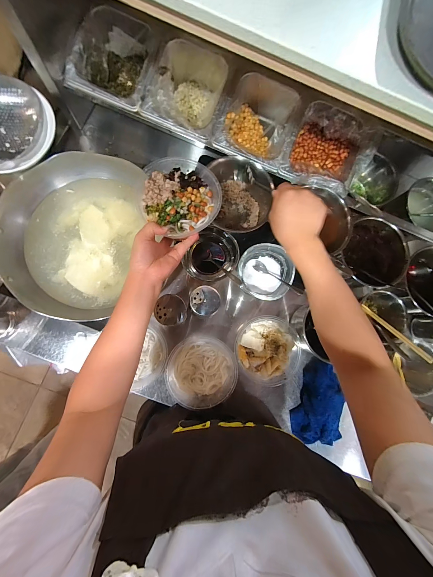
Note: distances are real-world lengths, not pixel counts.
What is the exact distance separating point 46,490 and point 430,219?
2.871ft

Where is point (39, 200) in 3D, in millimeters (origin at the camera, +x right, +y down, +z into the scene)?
(-396, -197, 541)

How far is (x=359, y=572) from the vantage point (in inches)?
6.32

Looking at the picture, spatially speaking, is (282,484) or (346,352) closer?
(282,484)

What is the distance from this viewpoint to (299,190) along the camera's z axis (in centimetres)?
34.3

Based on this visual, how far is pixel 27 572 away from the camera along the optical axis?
0.510ft

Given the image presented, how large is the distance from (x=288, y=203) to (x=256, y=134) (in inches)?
13.75

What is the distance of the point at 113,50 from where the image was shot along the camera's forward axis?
555mm

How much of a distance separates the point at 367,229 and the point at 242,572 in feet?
2.019

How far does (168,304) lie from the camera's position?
465 millimetres

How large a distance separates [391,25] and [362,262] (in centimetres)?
44.8

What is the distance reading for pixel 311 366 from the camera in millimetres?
567

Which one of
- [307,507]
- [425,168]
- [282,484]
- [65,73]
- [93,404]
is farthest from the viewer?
[425,168]

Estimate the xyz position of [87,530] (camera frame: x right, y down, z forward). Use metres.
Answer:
(-0.100, 0.187, 0.187)

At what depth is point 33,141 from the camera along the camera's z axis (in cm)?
55.9

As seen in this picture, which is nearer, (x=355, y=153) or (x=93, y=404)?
(x=93, y=404)

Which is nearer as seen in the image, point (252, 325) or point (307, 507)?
point (307, 507)

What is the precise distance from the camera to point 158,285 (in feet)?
1.212

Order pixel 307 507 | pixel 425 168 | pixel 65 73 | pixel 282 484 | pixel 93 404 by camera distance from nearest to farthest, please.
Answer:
pixel 307 507 < pixel 282 484 < pixel 93 404 < pixel 65 73 < pixel 425 168

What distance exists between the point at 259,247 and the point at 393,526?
1.354ft

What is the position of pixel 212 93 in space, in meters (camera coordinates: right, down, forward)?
(-0.009, -0.460, 0.572)

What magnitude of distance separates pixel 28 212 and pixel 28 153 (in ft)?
0.462

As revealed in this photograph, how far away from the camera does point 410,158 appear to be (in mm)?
687
